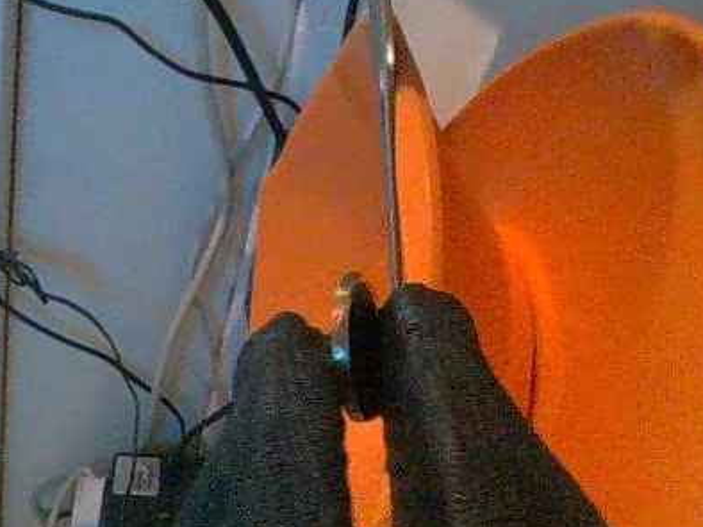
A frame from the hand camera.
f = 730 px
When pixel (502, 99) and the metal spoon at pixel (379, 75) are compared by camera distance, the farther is pixel (502, 99).
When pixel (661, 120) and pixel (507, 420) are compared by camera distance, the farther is pixel (661, 120).
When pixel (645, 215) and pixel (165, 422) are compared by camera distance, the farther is pixel (165, 422).
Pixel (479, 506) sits 2.5 inches from the camera.
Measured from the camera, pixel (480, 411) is 2.9 inches away.
